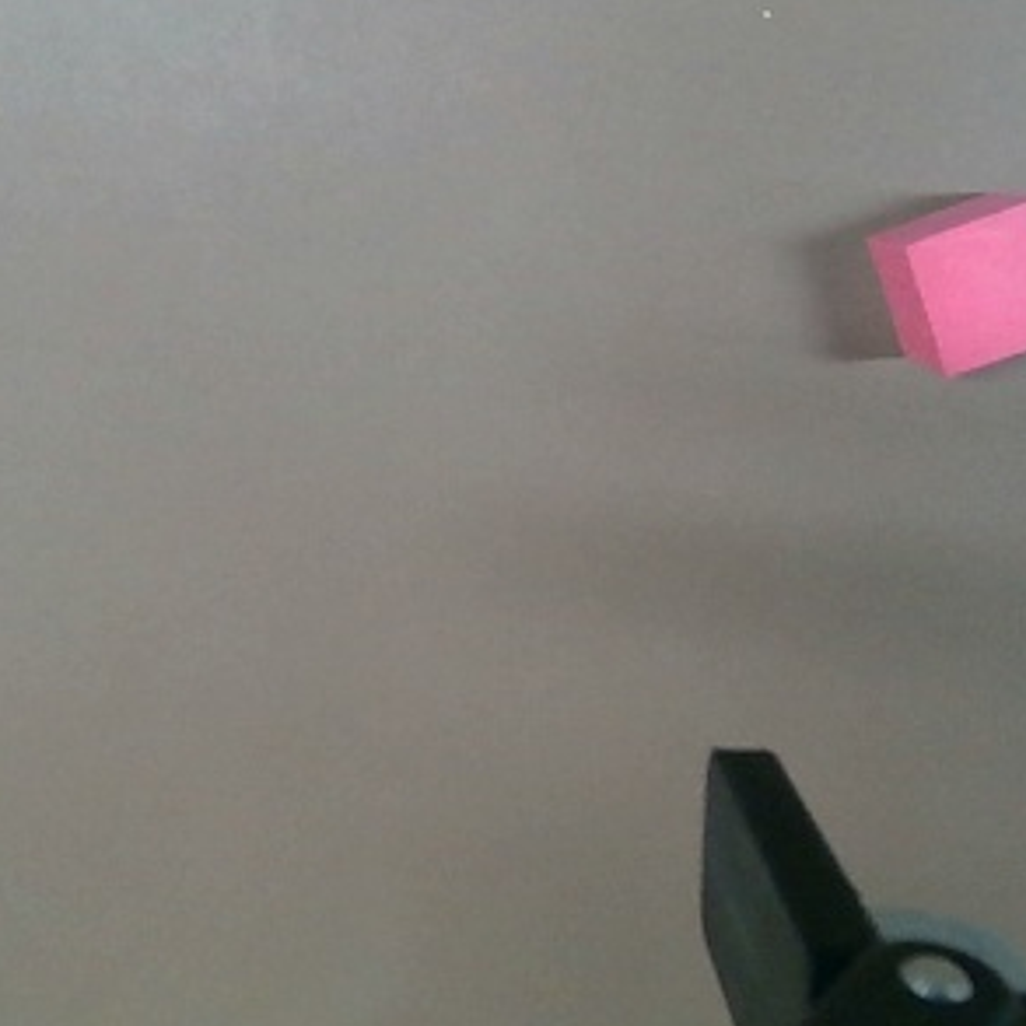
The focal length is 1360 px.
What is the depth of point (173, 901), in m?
0.687
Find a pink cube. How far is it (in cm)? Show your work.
Pixel: (978, 281)
Edge pixels: (951, 206), (1002, 359)
Size in the image = sqrt((1002 - 951)^2 + (359 - 206)^2) = 161 px
Physical size ≈ 6.7 cm
Distance = focal length * physical size / size in the image = 1360 * 6.7 / 161 = 56.6 cm
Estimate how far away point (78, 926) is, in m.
0.693
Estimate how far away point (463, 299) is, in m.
0.639
